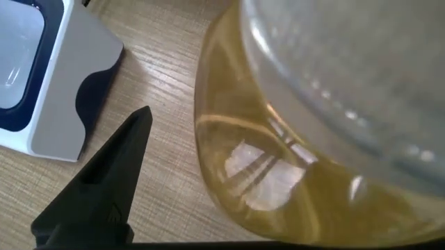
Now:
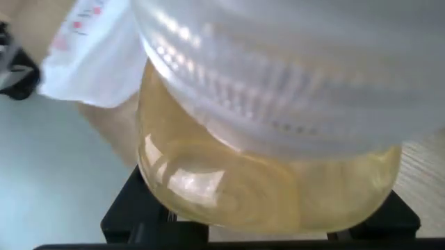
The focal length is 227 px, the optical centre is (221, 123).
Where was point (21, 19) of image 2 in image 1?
out of view
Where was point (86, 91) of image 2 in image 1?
out of view
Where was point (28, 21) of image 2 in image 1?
out of view
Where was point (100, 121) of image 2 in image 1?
out of view
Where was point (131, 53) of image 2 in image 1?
out of view
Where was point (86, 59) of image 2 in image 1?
out of view
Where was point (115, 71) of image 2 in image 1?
out of view
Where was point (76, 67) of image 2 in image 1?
out of view
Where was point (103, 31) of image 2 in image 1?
out of view
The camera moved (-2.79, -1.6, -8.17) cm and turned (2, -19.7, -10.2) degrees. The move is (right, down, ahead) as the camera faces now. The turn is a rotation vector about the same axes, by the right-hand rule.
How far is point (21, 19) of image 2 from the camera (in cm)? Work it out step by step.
In image 1: out of view, so can't triangulate
Estimated depth: about 57.9 cm
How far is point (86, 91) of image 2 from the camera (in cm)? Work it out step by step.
In image 1: out of view, so can't triangulate
Estimated depth: about 30.4 cm
